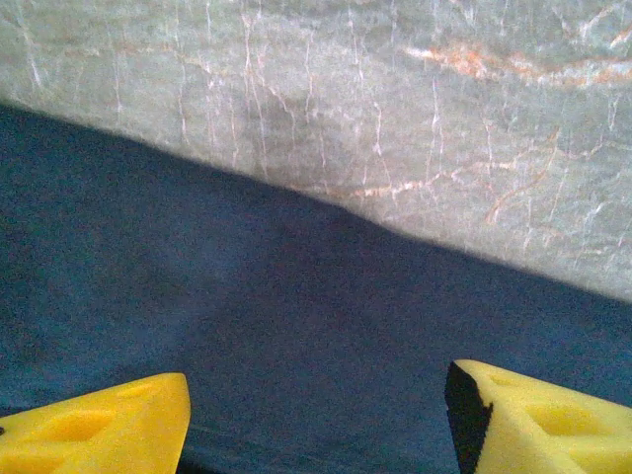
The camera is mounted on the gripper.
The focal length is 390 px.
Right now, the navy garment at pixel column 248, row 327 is 77 mm from the gripper tips.
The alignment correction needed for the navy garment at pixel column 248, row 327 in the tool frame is 29 mm to the left and 34 mm down.
